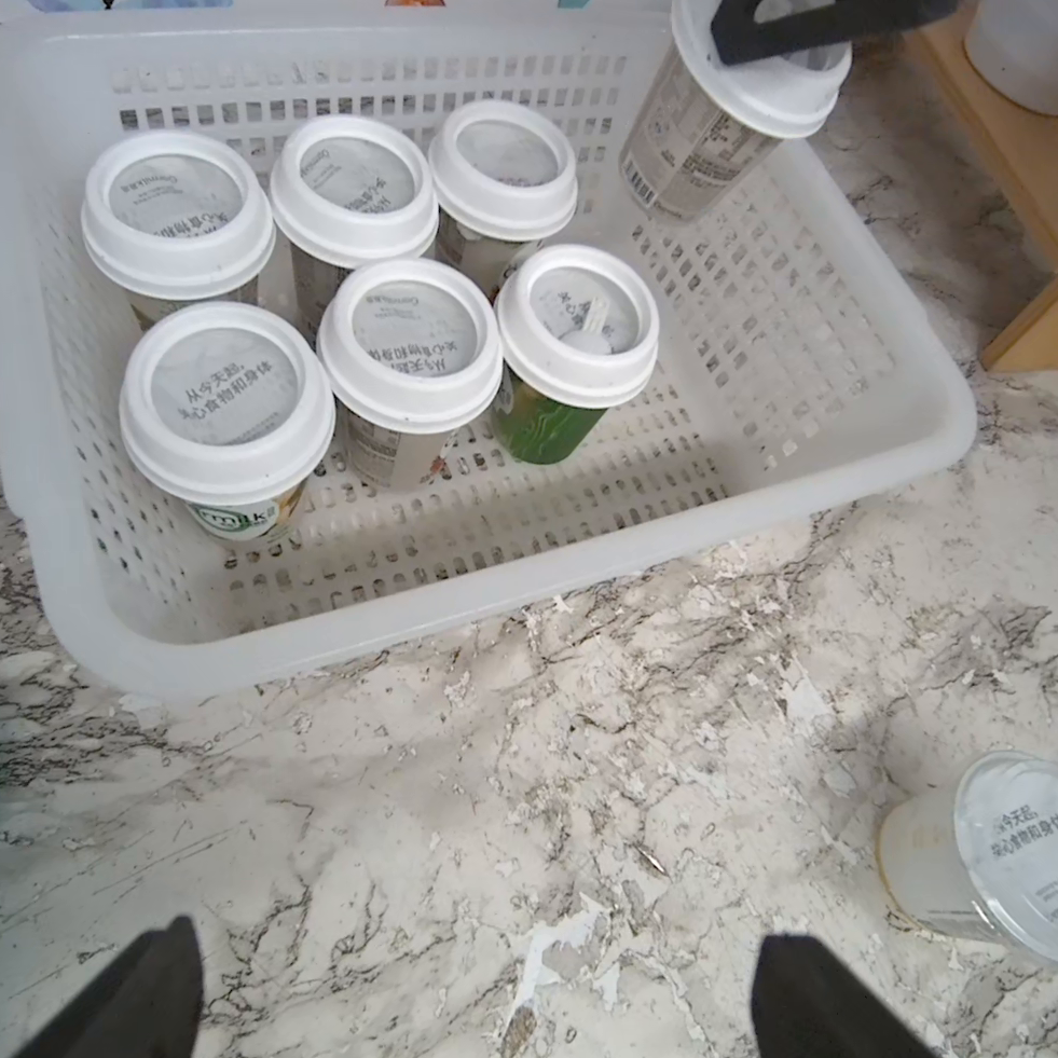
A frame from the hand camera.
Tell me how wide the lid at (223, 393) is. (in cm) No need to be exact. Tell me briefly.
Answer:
About 7 cm, judging by the image.
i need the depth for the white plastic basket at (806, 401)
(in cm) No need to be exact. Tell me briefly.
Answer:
33 cm or so.
